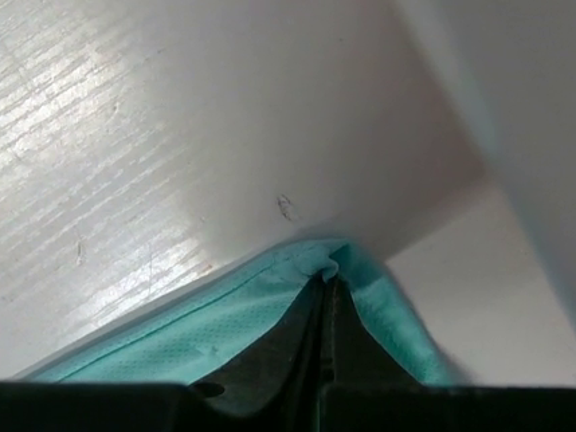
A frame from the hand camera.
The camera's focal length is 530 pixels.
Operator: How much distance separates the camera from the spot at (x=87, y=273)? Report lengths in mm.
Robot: 141 millimetres
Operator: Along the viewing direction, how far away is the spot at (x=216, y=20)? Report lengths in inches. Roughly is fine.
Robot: 4 inches
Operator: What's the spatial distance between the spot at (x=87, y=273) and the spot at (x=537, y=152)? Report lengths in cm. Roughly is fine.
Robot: 12 centimetres
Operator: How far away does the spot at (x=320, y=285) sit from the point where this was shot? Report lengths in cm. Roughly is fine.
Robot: 14 centimetres
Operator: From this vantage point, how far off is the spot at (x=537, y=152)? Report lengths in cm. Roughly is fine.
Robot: 13 centimetres
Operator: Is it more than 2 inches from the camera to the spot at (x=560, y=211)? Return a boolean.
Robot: True
